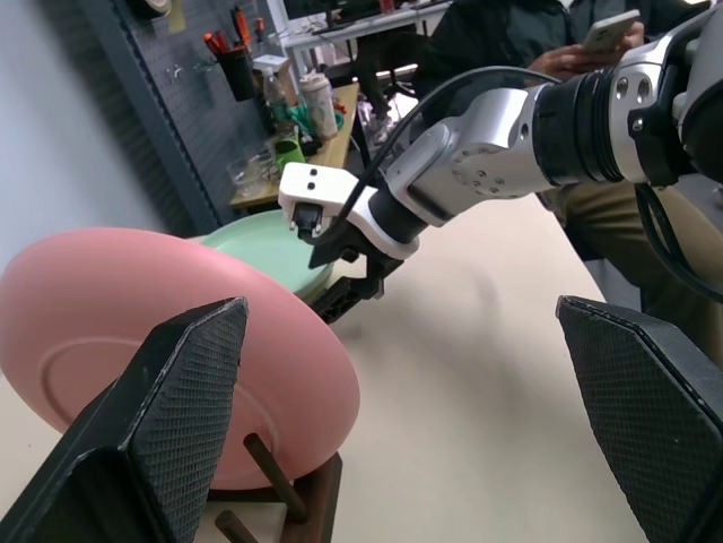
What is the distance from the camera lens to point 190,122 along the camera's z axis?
0.969 meters

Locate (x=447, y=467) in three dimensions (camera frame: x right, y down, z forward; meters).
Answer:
(0.051, 0.118, 0.277)

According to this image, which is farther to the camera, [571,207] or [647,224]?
[571,207]

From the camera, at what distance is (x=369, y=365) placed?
1.171ft

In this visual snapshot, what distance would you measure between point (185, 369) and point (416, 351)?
0.299 m

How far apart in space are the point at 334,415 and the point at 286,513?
0.083 metres

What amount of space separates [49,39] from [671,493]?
1.141m

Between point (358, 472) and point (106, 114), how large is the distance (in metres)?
1.013

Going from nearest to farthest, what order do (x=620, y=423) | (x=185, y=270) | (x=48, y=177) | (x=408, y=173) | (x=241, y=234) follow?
(x=620, y=423) < (x=185, y=270) < (x=408, y=173) < (x=241, y=234) < (x=48, y=177)

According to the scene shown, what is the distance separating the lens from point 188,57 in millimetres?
977

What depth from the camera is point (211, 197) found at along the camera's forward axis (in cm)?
103.9

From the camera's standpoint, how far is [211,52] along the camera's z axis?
1.073 meters

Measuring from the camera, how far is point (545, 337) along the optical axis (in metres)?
0.343

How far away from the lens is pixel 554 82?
0.966 feet

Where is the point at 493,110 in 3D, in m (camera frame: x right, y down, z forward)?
(0.080, -0.106, 0.279)

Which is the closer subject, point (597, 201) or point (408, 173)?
point (408, 173)

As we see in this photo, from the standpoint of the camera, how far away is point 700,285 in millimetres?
246

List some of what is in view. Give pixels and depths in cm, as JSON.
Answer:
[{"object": "phone", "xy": [610, 32], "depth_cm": 80.7}]
